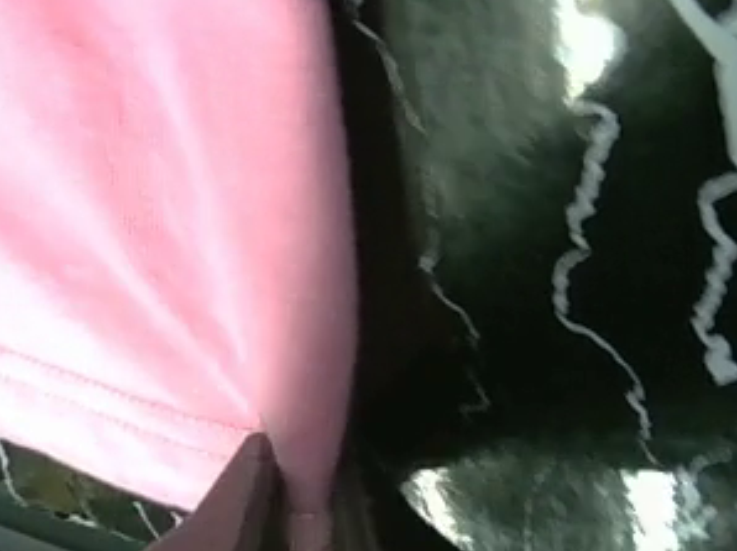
Operator: Give me the depth of the spot at pixel column 18, row 75. Reply in plain English.
Robot: The depth at the spot at pixel column 18, row 75 is 139 mm.
Operator: Tell me the distance from the viewpoint to the spot at pixel column 686, row 53. Reply in plain English.
Robot: From where the picture was taken, the spot at pixel column 686, row 53 is about 94 mm away.
Operator: Depth estimate for the spot at pixel column 45, row 112, please. Reply in plain English.
Robot: From the lens, the spot at pixel column 45, row 112 is about 140 mm away.
Operator: Is the distance from the camera to the spot at pixel column 134, row 53 smaller than the distance from the camera to the spot at pixel column 55, row 470? True or false?
Robot: True.
Operator: What's the camera depth reading for the spot at pixel column 537, row 426? Reply in plain English.
Robot: From the viewpoint of this photo, the spot at pixel column 537, row 426 is 128 mm away.
